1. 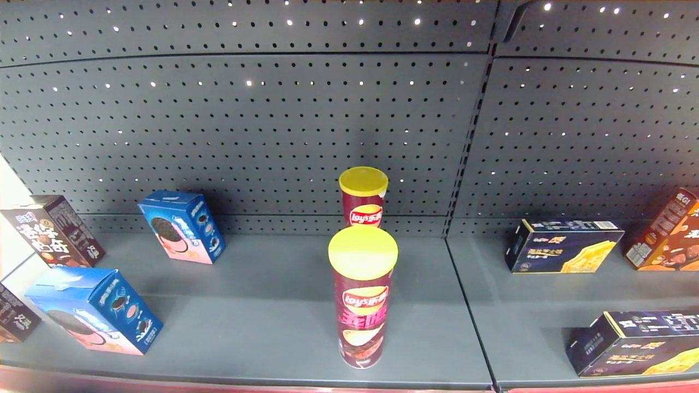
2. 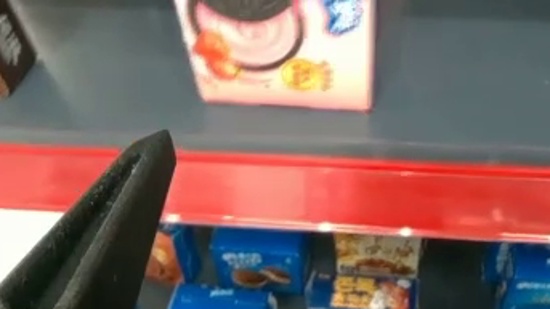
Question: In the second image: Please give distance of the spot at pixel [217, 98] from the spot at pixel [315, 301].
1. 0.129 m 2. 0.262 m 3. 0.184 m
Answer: 2.

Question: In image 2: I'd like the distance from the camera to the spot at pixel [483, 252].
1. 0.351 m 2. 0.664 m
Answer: 2.

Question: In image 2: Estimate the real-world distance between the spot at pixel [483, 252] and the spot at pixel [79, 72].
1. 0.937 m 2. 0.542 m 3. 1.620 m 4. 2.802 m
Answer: 2.

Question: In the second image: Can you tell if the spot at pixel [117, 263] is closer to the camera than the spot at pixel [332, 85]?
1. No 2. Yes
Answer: 2.

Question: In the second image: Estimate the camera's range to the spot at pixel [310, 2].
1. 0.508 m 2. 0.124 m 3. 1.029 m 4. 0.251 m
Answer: 4.

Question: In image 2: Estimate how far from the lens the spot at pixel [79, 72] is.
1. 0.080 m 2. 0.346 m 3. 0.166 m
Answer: 2.

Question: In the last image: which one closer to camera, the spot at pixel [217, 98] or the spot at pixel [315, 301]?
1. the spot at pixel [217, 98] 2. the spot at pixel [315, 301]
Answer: 1.

